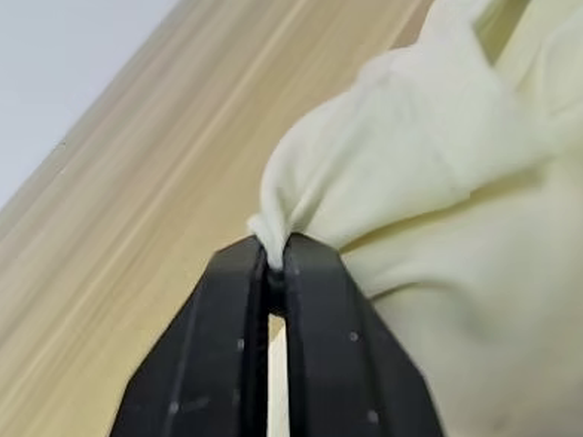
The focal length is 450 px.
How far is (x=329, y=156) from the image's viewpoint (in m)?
0.10

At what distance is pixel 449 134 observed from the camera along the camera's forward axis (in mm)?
109

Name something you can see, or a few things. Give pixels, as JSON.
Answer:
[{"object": "cloth", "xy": [552, 251]}]

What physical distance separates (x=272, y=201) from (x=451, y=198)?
0.140 feet

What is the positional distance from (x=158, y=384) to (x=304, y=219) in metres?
0.04

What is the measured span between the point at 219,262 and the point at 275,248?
0.01 metres

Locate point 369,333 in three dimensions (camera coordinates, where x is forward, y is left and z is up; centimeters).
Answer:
(6.7, -1.1, -1.7)

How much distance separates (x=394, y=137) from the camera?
0.10m

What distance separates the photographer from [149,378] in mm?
64

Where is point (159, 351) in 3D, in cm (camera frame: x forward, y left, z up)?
(6.6, 1.9, -2.0)

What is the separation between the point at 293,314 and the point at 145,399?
0.078 ft

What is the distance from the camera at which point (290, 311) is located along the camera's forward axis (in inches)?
2.78

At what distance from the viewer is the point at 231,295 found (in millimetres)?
74

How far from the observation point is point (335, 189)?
0.10 metres

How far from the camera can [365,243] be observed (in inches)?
4.08
